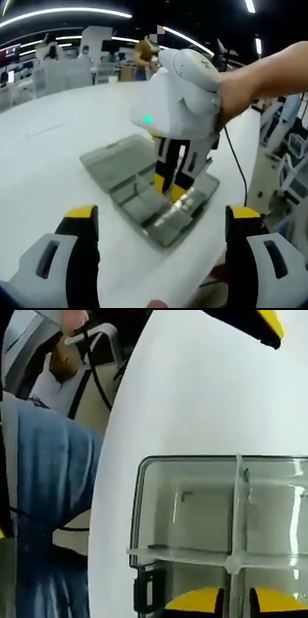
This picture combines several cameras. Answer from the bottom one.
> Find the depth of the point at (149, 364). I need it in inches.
9.1
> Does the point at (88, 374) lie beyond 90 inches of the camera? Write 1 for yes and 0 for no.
0
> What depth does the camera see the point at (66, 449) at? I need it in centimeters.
33.7
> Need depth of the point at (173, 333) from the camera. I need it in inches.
9.4
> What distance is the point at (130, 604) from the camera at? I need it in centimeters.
15.5
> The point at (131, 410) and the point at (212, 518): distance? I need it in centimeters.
13.1
